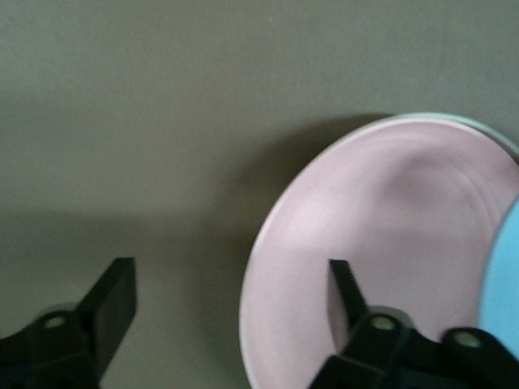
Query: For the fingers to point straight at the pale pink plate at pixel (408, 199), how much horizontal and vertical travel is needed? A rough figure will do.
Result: 100 mm right and 15 mm up in the gripper's frame.
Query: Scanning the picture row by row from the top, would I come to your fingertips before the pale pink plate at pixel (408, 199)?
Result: No.
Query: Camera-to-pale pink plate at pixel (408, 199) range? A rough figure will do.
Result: About 251 mm.
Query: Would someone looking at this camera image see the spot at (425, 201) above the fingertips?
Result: Yes.
